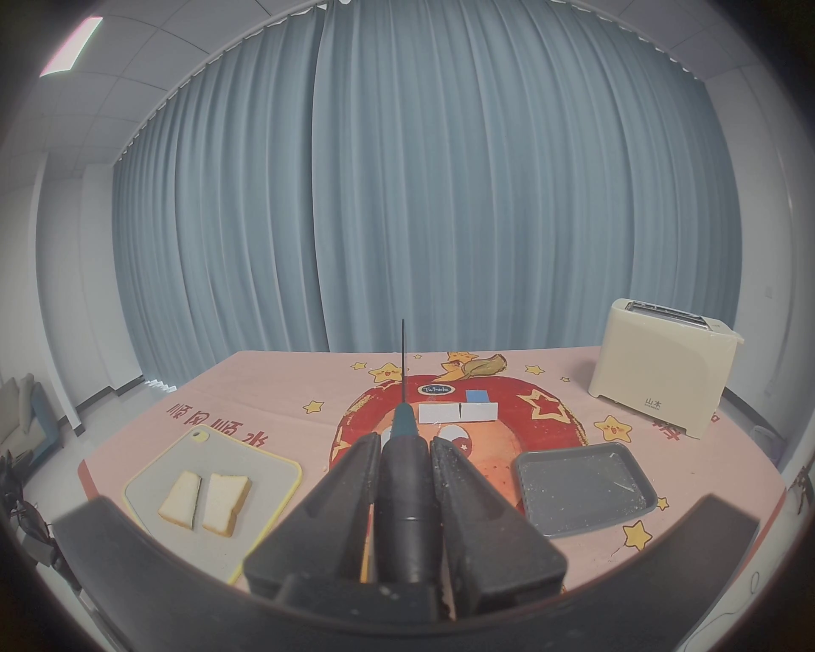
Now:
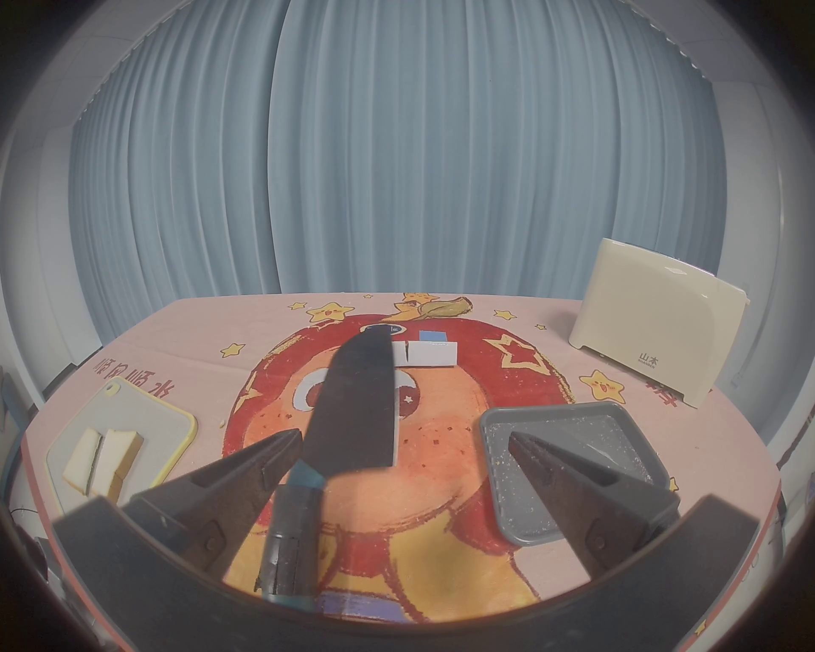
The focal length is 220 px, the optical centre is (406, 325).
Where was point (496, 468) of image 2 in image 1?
[527, 492]
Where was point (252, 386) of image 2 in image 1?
[342, 439]
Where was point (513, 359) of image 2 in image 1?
[541, 411]
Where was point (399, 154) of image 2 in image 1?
[431, 217]
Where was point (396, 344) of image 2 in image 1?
[450, 404]
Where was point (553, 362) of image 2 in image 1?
[573, 412]
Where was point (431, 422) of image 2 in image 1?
[482, 463]
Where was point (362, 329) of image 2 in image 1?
[419, 389]
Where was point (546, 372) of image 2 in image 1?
[567, 421]
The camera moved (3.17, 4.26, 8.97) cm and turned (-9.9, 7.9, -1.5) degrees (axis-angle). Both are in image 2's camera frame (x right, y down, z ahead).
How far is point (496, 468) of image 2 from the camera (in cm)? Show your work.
In image 1: (527, 492)
Lens distortion: too large to triangulate
Estimated depth ≈ 13.2 cm
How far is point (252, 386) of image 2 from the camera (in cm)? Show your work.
In image 1: (342, 439)
Lens distortion: too large to triangulate
Estimated depth ≈ 20.5 cm
